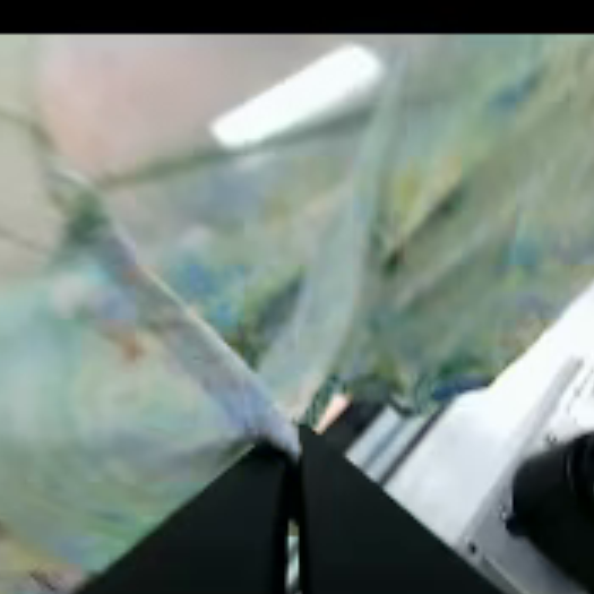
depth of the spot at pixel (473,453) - 70.5 cm
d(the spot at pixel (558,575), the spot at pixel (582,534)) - 7.2 cm
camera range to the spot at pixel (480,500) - 68.3 cm
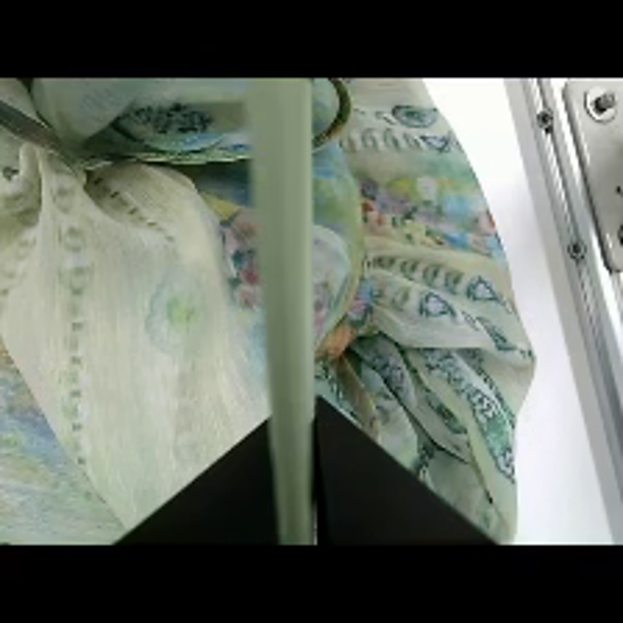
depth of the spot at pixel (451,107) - 33.3 cm
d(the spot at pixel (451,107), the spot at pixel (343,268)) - 14.2 cm
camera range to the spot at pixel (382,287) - 27.0 cm
